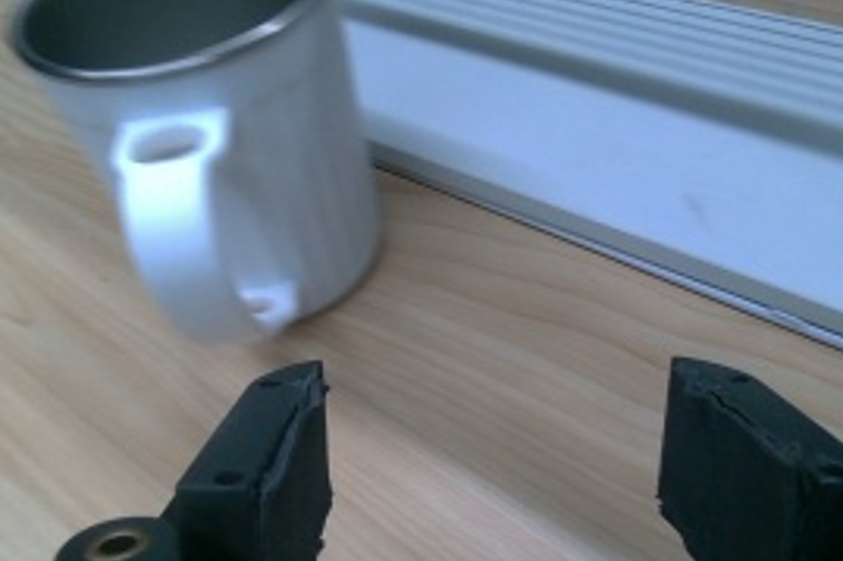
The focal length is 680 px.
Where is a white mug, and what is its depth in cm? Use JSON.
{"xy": [192, 70], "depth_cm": 15.8}
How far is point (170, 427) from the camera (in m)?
0.22
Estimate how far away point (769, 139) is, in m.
0.25
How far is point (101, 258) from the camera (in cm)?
27.1
